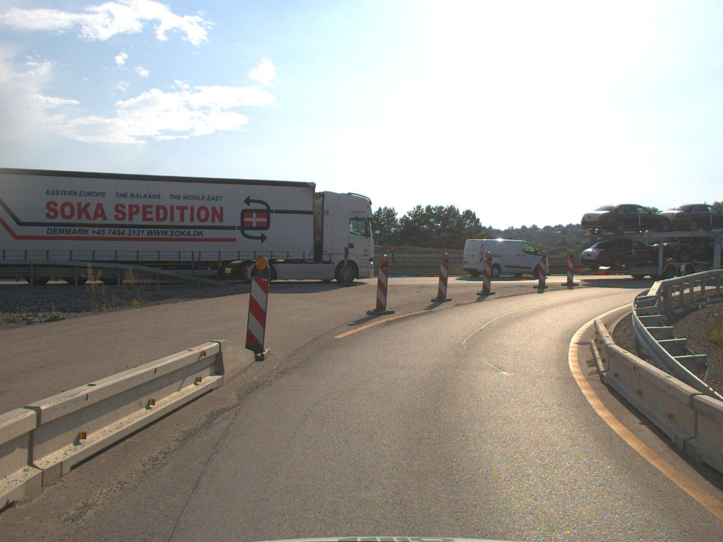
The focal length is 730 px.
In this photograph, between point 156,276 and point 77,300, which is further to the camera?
point 156,276

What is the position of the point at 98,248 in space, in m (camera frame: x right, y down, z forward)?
(-9.77, -0.81, 27.06)

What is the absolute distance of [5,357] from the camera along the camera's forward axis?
10052mm

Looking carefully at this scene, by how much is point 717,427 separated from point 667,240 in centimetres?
3672

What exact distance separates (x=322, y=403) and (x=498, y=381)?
300 cm

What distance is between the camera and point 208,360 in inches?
329

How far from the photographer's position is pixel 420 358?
38.2ft

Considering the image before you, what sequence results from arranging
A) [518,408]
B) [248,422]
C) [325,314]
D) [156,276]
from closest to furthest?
1. [248,422]
2. [518,408]
3. [325,314]
4. [156,276]

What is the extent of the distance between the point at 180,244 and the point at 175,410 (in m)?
22.0

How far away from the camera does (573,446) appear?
6547 millimetres

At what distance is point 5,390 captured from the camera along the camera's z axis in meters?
7.92

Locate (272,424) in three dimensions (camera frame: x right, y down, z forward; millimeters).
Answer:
(-833, 1370, 6819)

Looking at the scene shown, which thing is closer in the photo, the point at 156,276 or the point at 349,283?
the point at 156,276

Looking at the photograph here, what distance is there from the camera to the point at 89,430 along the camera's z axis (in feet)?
18.2

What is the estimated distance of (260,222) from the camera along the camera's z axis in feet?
97.2

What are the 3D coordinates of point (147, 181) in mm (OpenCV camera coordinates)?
(-8139, -3235, 27656)

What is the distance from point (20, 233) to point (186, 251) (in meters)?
5.90

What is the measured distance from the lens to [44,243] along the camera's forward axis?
2627 centimetres

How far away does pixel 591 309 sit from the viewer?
21594 mm

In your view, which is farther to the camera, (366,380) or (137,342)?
(137,342)

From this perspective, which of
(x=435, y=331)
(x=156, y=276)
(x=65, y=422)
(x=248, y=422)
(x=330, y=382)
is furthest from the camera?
(x=156, y=276)

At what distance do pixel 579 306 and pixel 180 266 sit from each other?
15259mm

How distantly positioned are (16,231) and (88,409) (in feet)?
75.5
